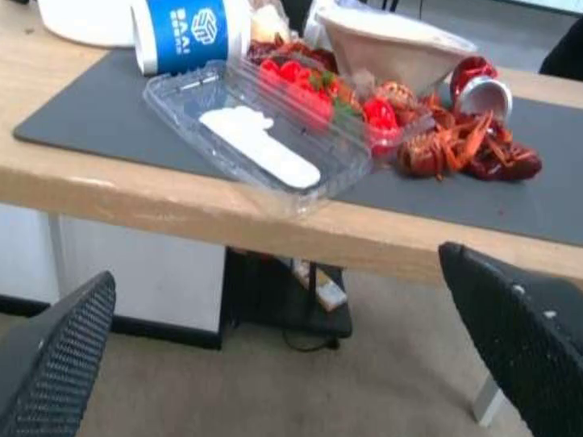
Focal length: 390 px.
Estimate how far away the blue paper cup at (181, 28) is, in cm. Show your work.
Actual size ≈ 12.2 cm
Edges: (135, 41), (248, 10)
Size in pixels = √((248 - 135)² + (41 - 10)²) = 117 px
Distance = focal length · actual size / size in pixels = 390 · 12.2 / 117 = 40.7 cm
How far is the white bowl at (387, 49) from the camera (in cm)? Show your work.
Actual size ≈ 14.4 cm
Edges: (328, 34), (455, 66)
Size in pixels = √((455 - 328)² + (66 - 34)²) = 131 px
Distance = focal length · actual size / size in pixels = 390 · 14.4 / 131 = 42.9 cm
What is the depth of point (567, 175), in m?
0.375
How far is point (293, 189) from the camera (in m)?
0.279
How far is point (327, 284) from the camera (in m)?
1.306
